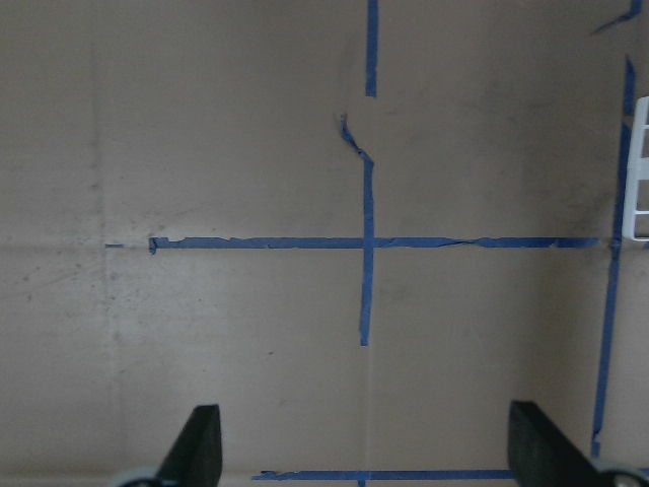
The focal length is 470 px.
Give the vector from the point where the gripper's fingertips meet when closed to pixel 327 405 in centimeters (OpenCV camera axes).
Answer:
(-1.4, 10.4, 30.7)

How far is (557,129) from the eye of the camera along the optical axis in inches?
17.02

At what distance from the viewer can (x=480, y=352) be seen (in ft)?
1.511

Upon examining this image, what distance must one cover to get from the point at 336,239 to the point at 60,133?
272 millimetres

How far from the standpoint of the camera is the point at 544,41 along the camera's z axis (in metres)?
0.422

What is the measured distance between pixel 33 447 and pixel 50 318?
13.9cm

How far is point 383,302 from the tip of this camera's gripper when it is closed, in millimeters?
296

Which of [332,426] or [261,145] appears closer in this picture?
[261,145]

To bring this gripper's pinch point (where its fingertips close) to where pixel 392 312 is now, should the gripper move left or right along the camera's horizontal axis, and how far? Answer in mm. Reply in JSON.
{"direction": "right", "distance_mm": 50}

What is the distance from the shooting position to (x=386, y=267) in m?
0.448

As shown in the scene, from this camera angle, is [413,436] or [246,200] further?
[413,436]

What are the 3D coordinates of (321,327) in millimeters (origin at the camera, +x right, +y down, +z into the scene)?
(-8, 84, 456)

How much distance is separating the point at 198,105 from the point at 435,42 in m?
0.222

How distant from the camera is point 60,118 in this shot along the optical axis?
42.7cm

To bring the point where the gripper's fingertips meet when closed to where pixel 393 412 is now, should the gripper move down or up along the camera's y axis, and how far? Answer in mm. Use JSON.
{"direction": "down", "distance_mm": 112}

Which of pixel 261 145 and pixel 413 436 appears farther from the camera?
pixel 413 436

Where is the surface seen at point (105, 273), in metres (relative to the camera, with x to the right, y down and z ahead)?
(-0.214, 0.031, 0.447)

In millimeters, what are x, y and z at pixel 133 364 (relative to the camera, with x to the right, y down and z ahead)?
(-193, 122, 459)

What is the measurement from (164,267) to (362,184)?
0.668ft

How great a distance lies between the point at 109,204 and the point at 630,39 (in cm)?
50.1

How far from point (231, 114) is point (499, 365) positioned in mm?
353

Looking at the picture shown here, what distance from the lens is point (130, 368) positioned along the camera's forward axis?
0.460 meters

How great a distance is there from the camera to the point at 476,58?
0.423 meters

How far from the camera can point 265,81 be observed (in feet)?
1.393

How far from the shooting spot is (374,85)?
0.426 metres
